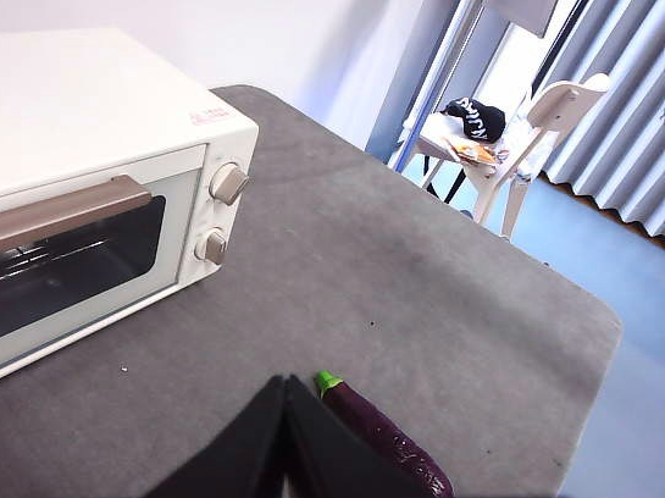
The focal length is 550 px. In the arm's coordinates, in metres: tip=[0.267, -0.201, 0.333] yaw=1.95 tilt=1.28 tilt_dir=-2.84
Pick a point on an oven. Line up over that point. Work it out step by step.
Oven: pixel (43, 197)
Where the gripper would land: below the picture
Gap right in the picture ≈ -0.130 m
Gap up in the picture ≈ 0.237 m
Picture right, in the arm's axes = (cos(yaw), sin(yaw)) = (cos(1.95), sin(1.95)) = (-0.370, 0.929)
Picture up, in the arm's axes = (-sin(yaw), cos(yaw)) = (-0.929, -0.370)
Move = gap right × picture right + gap up × picture up = -0.130 × (-0.370, 0.929) + 0.237 × (-0.929, -0.370) = (-0.172, -0.208) m
Target = tip + move = (0.267, -0.201) + (-0.172, -0.208) = (0.095, -0.409) m
Length of the move = √((-0.172)² + (-0.208)²) = 0.270 m
Lined up to begin with (within 0.02 m)? 0.270 ≥ 0.02, so no
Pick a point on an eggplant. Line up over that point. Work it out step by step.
Eggplant: pixel (384, 433)
Where the gripper would land: below the picture
Gap right in the picture ≈ 0.163 m
Gap up in the picture ≈ 0.227 m
Picture right, in the arm's axes = (cos(yaw), sin(yaw)) = (cos(1.95), sin(1.95)) = (-0.370, 0.929)
Picture up, in the arm's axes = (-sin(yaw), cos(yaw)) = (-0.929, -0.370)
Move = gap right × picture right + gap up × picture up = 0.163 × (-0.370, 0.929) + 0.227 × (-0.929, -0.370) = (-0.271, 0.067) m
Target = tip + move = (0.267, -0.201) + (-0.271, 0.067) = (-0.004, -0.134) m
Length of the move = √((-0.271)² + 0.067²) = 0.279 m
Lined up to begin with (within 0.02 m)? 0.279 ≥ 0.02, so no
